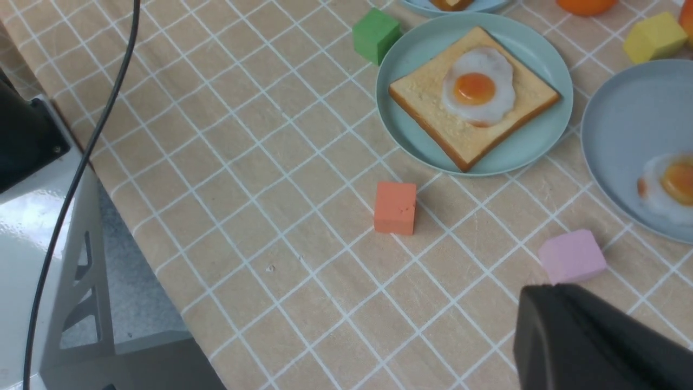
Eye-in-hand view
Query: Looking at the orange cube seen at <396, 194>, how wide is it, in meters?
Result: 0.033 meters
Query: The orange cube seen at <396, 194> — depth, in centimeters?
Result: 42.3 centimeters
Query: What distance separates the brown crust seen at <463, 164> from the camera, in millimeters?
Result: 450 millimeters
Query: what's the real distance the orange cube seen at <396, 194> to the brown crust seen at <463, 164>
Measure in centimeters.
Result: 7.4 centimeters
